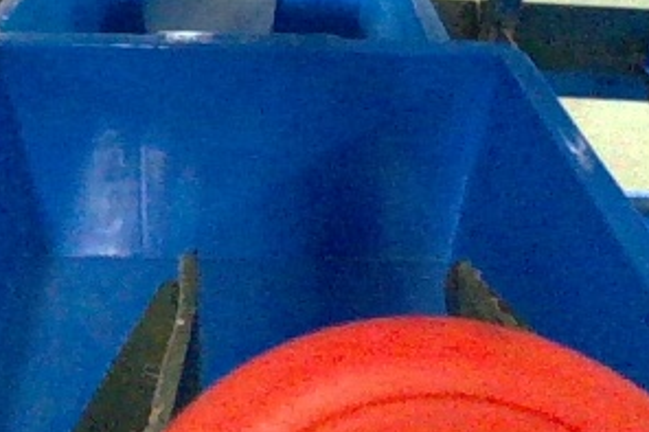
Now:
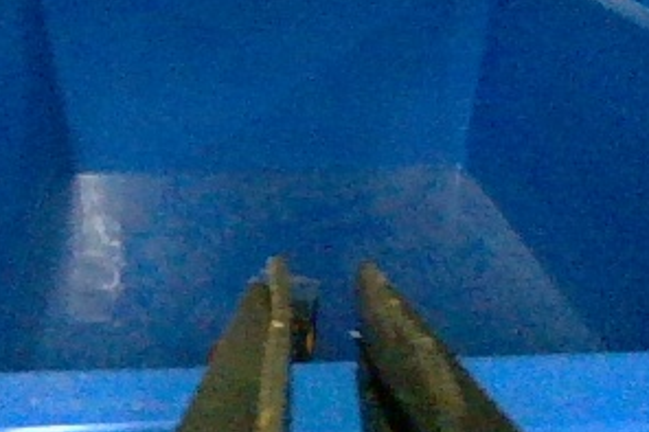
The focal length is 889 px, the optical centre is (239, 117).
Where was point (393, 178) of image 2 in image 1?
[377, 274]
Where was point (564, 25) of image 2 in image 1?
[556, 187]
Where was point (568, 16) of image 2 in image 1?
[561, 181]
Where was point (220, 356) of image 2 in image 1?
on the gripper
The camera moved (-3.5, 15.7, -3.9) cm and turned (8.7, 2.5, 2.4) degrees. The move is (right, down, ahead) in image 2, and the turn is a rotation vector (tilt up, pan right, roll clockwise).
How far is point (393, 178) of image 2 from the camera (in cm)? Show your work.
Same point in image 1: (377, 274)
Lens distortion: small
Corrected for the turn = (377, 274) rotated by (-8.7, -2.5, -2.4) degrees = (352, 411)
Shift in y = 411 - 178 = 233 px
Pixels from centre = 411 - 117 = 294 px
Depth = (focal length × move down - pixels from centre × move ahead) / shift = (889 × 15.7 - 294 × (-3.9)) / 233 = (13957.3 - (-1146.6)) / 233 = 15103.9 / 233 = 64.8 cm
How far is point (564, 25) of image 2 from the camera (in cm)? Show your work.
Same point in image 1: (556, 187)
Lens distortion: small
Corrected for the turn = (556, 187) rotated by (-8.7, -2.5, -2.4) degrees = (525, 311)
Shift in y = 311 - 25 = 286 px
Pixels from centre = 311 - 117 = 194 px
Depth = (focal length × move down - pixels from centre × move ahead) / shift = (889 × 15.7 - 194 × (-3.9)) / 286 = (13957.3 - (-756.6)) / 286 = 14713.9 / 286 = 51.4 cm
